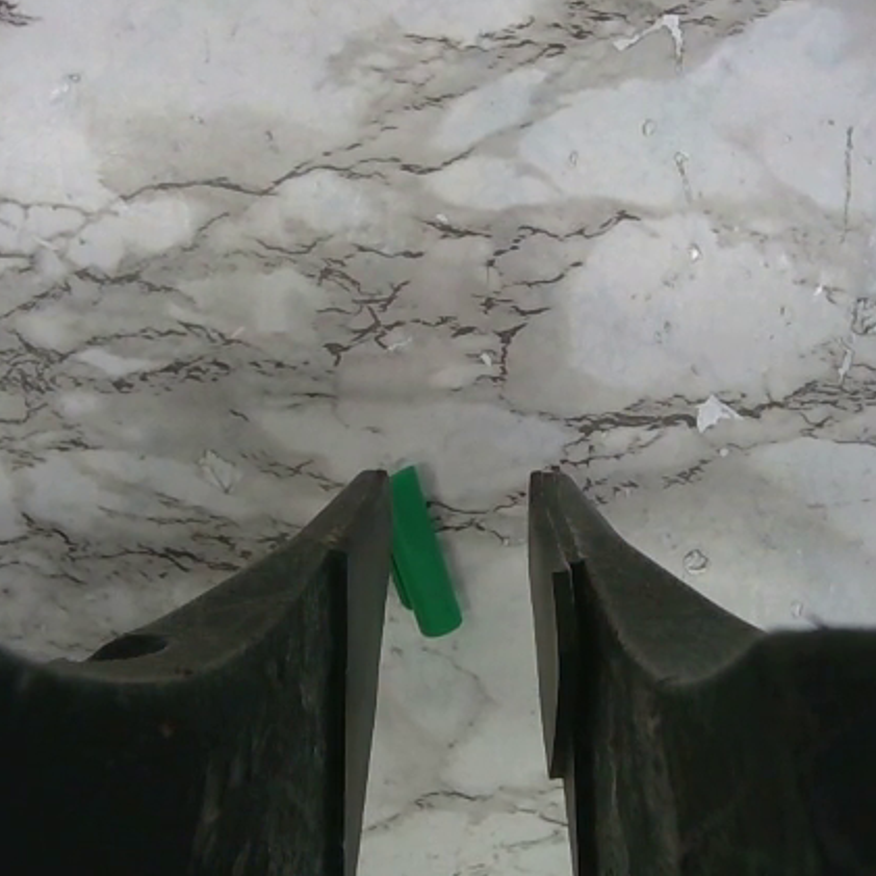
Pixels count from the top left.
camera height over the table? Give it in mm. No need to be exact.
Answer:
about 198 mm
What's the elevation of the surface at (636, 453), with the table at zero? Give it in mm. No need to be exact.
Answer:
about 0 mm
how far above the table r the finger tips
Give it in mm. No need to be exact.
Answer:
about 53 mm
